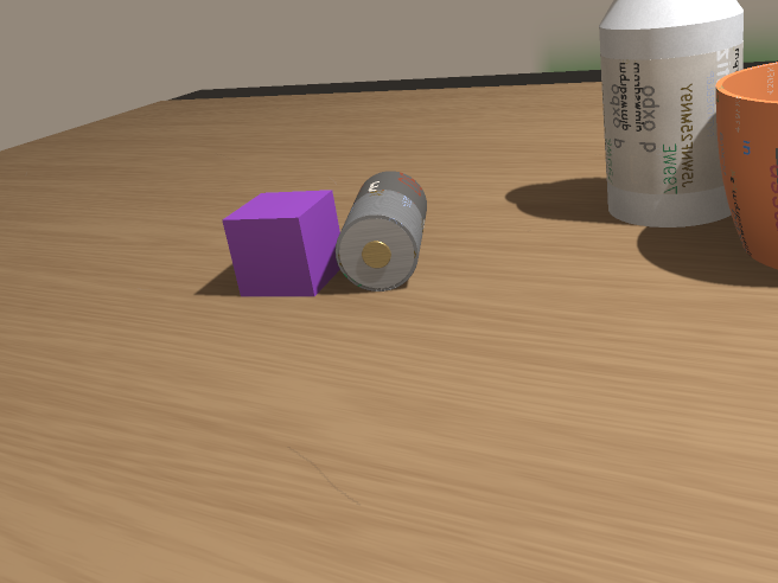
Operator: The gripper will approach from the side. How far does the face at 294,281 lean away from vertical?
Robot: 0 deg
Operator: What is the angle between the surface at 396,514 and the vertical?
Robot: 90 deg
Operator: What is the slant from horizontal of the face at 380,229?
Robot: 90 deg
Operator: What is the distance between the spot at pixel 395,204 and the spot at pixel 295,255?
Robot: 45 millimetres
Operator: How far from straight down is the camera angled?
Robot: 66 deg
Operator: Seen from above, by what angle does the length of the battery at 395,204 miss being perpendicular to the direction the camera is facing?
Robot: 84 deg
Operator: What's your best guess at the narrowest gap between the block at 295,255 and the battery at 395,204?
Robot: 4 millimetres
